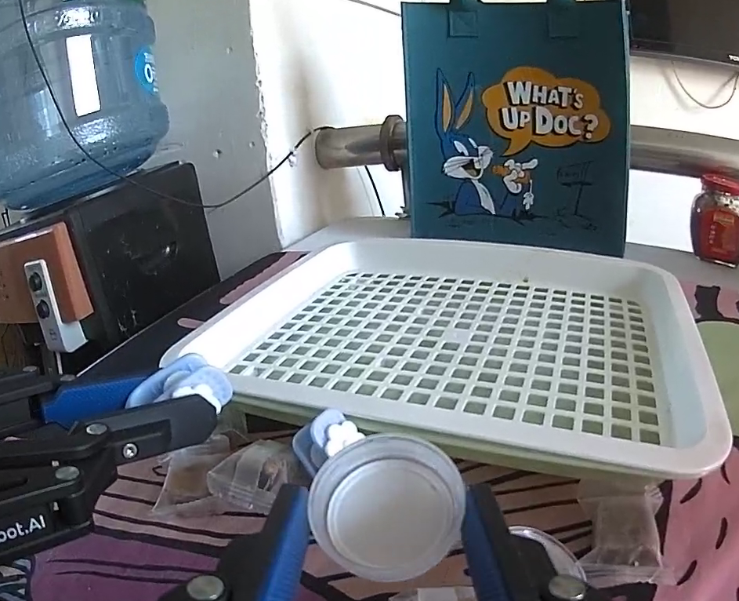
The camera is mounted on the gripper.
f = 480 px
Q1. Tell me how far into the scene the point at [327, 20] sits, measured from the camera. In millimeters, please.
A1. 653

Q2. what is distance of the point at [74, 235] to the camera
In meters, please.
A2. 0.41

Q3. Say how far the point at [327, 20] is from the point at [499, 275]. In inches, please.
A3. 20

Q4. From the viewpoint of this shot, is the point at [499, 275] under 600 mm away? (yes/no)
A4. yes

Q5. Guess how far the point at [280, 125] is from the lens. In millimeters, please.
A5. 593

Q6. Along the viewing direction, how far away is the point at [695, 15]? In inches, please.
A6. 40

